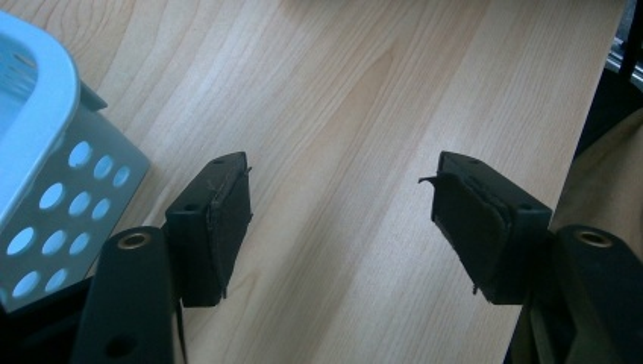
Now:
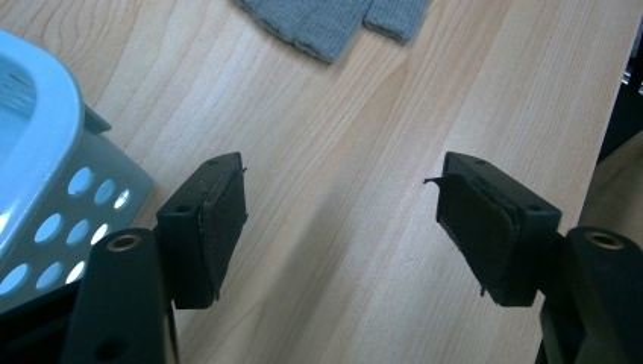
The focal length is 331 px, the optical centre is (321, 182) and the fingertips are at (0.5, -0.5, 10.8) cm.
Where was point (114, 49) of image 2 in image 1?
[113, 39]
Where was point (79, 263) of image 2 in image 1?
[82, 234]
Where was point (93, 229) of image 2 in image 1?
[93, 203]
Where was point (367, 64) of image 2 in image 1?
[354, 51]
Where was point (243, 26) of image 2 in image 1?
[235, 15]
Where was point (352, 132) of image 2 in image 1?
[339, 115]
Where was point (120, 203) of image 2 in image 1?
[118, 180]
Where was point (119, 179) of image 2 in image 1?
[116, 156]
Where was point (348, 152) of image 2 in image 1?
[335, 134]
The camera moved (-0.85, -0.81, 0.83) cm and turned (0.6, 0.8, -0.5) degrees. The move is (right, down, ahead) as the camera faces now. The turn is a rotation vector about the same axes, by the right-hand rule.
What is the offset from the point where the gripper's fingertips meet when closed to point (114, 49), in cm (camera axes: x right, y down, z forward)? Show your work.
Match in image 1: (113, 39)
Lens distortion: small
Without the rotation = (113, 39) rotated by (-0.6, -0.8, 0.5) degrees = (109, 40)
Shift in y = 40 − 49 = -9 px, too small to triangulate
Estimated depth ≈ 16.4 cm
Right of the camera ≈ -10.4 cm
Down from the camera ≈ -6.7 cm
From the fingertips = (right, down, depth) − fingertips = (-10.4, -6.7, 16.4) − (0.5, -0.5, 10.8) = (-10.9, -6.2, 5.6) cm
Is that point where the fingertips would close? no
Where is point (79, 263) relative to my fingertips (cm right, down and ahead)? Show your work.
Match in image 1: (82, 234)
Lens distortion: small
Without the rotation = (82, 234) rotated by (-0.6, -0.8, 0.5) degrees = (74, 236)
Shift in y = 236 − 263 = -27 px
Pixels from centre = 236 − 182 = 54 px
Depth = (focal length × move down − pixels from centre × move ahead) ÷ shift = (331 × (-0.81) − 54 × 0.83) ÷ (-27) = (-268.11 − 44.82) ÷ (-27) = -312.93 ÷ (-27) = 11.6 cm
Right of the camera = (x − centre x) × depth ÷ focal length = (79 − 321) × 11.6 ÷ 331 = -8.5 cm
Down from the camera = (y − centre y) × depth ÷ focal length = (263 − 182) × 11.6 ÷ 331 = 2.8 cm
From the fingertips = (right, down, depth) − fingertips = (-8.5, 2.8, 11.6) − (0.5, -0.5, 10.8) = (-9.0, 3.3, 0.8) cm
Is that point where the fingertips would close? no
